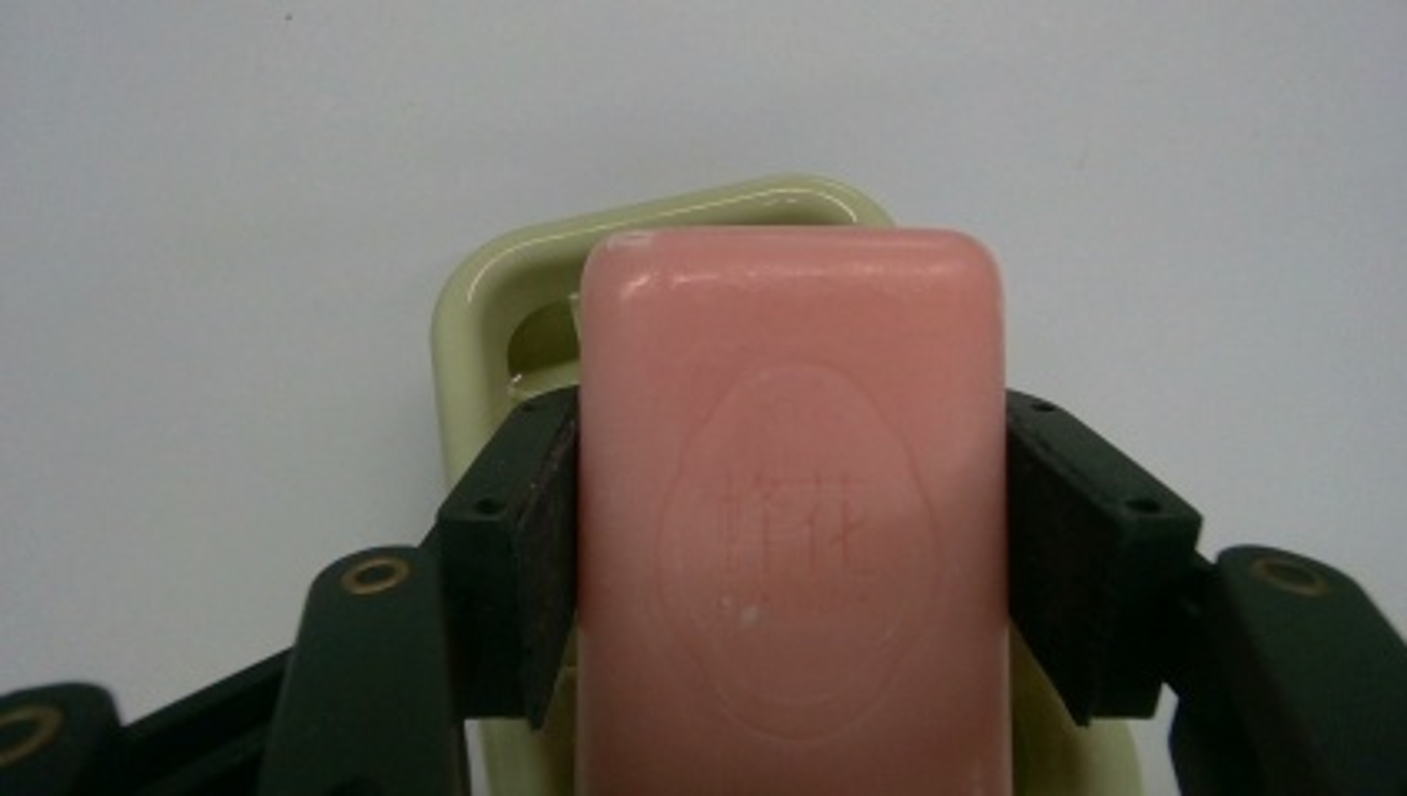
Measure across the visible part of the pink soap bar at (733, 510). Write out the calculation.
Actual size ~ 4.6 cm
Edge pixels: (582, 510), (1003, 510)
Size in the image = 1003 - 582 = 421 px
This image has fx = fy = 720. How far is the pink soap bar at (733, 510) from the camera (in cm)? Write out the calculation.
Depth = focal length * actual size / size in the image = 720 * 4.6 / 421 = 7.9 cm
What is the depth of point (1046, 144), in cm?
17.9
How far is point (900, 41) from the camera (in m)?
0.193
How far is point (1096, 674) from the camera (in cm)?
6.9
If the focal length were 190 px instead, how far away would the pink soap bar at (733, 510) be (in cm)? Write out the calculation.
Depth = focal length * actual size / size in the image = 190 * 4.6 / 421 = 2.1 cm
